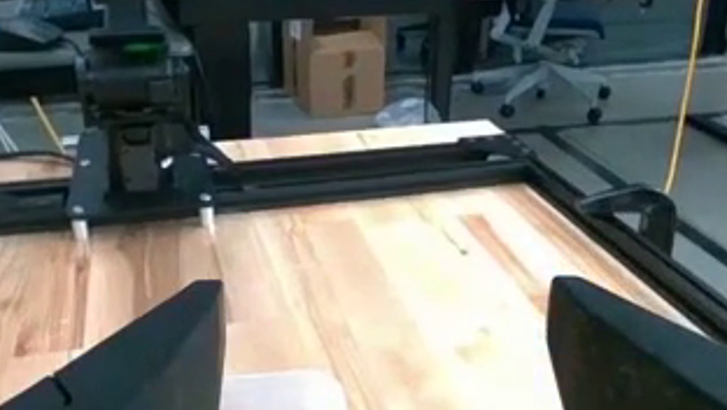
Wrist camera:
1. For this image, determine the depth of the spot at [576, 338].
Options: 0.3 ft | 1.2 ft | 0.6 ft | 0.2 ft
0.3 ft
2. which one is more distant the spot at [185, 222] or the spot at [283, 73]
Options: the spot at [185, 222] | the spot at [283, 73]
the spot at [283, 73]
3. Distance of the spot at [497, 40] from the lens?
Options: 7.2 ft | 3.0 ft | 11.1 ft | 4.6 ft
11.1 ft
